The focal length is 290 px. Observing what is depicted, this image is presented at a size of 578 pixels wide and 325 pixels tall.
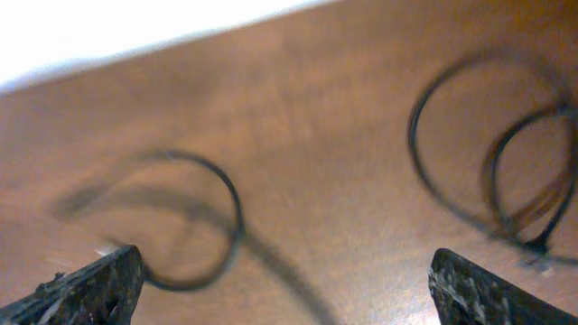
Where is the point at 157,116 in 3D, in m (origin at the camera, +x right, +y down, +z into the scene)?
(-0.142, -0.049, 0.321)

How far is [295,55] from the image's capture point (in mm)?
323

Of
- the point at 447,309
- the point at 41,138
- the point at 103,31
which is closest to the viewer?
the point at 447,309

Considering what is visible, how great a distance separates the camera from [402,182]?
299 millimetres

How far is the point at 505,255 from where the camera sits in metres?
0.28

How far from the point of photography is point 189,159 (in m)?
0.31

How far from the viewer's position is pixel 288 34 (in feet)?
1.07

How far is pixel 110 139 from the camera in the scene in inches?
12.60

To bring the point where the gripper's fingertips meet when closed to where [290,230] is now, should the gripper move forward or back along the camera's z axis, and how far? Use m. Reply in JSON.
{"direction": "forward", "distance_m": 0.203}

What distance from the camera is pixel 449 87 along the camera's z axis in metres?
0.31

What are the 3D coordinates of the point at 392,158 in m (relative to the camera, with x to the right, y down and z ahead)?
(0.109, -0.003, 0.302)

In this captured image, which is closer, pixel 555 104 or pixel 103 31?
pixel 103 31

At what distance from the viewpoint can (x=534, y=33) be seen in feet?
1.03

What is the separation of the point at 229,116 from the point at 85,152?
0.17 metres

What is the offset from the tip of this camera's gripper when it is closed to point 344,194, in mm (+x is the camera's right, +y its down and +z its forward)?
(59, -1, 205)

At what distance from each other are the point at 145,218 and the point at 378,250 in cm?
24.2

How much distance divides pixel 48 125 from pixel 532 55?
53.6 centimetres

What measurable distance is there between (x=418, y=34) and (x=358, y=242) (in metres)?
0.23

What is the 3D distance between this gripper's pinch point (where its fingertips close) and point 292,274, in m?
0.21

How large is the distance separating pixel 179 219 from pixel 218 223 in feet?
0.14

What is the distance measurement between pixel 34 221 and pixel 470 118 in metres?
0.48

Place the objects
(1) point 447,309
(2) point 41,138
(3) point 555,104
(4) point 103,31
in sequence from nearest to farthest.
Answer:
(1) point 447,309, (4) point 103,31, (3) point 555,104, (2) point 41,138

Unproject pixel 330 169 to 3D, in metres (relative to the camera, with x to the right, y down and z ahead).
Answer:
(0.045, 0.008, 0.304)

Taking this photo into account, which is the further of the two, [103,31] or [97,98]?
[97,98]

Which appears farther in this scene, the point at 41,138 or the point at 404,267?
the point at 41,138

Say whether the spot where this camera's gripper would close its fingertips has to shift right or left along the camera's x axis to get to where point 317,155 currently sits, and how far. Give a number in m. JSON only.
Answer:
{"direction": "right", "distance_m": 0.033}

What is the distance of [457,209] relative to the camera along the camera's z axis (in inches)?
11.50
